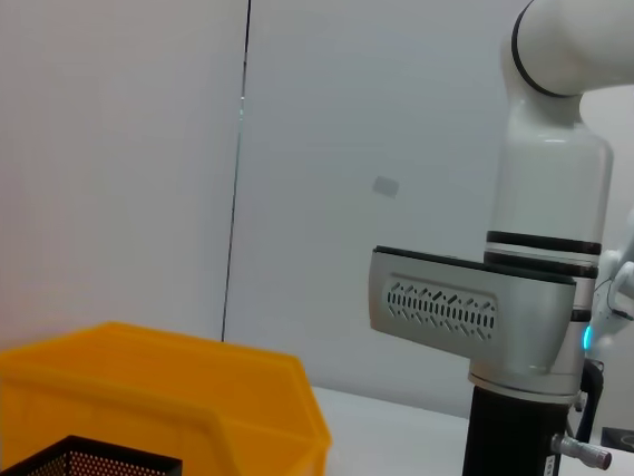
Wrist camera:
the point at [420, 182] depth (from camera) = 82.1 centimeters
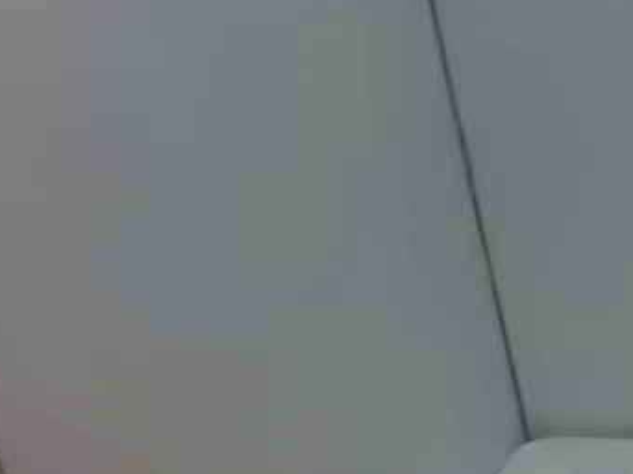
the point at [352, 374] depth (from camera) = 57.3 centimeters
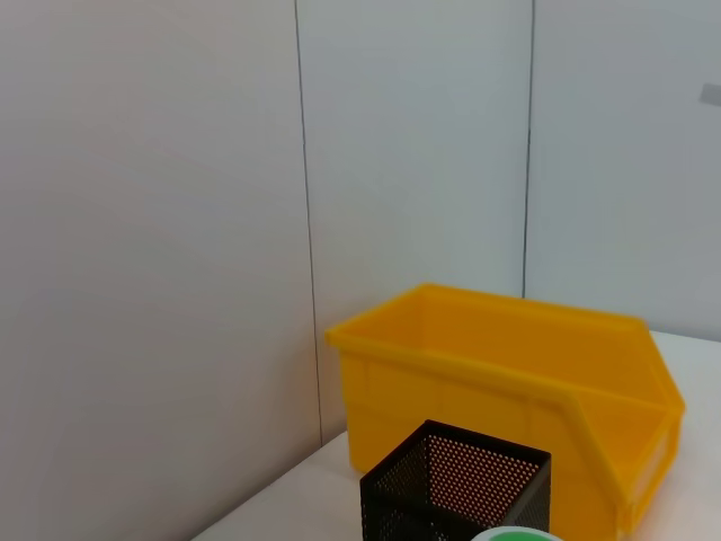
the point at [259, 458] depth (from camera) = 52.5 centimeters
